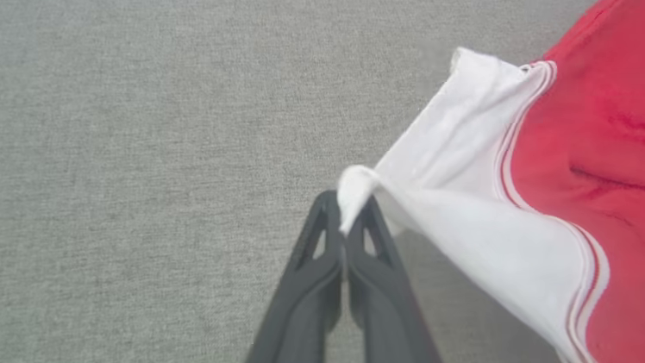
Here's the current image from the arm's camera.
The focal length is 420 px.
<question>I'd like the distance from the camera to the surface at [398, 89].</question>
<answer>26.1cm.</answer>
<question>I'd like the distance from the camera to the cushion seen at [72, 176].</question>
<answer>21.7cm.</answer>
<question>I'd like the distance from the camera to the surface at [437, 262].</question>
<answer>20.7cm.</answer>
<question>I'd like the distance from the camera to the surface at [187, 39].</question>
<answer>27.3cm.</answer>
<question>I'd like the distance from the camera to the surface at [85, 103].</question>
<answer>24.1cm.</answer>
